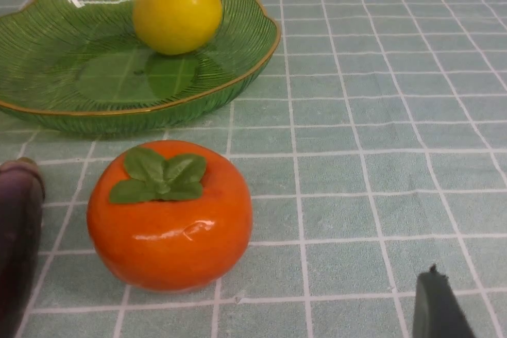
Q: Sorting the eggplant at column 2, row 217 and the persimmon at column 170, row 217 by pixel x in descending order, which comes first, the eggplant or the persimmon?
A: The persimmon.
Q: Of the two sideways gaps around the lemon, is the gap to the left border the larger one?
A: No.
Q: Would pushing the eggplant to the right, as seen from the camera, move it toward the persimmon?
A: Yes.
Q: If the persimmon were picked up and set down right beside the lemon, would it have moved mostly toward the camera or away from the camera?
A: Away from the camera.
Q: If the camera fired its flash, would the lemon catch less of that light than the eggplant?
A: Yes.
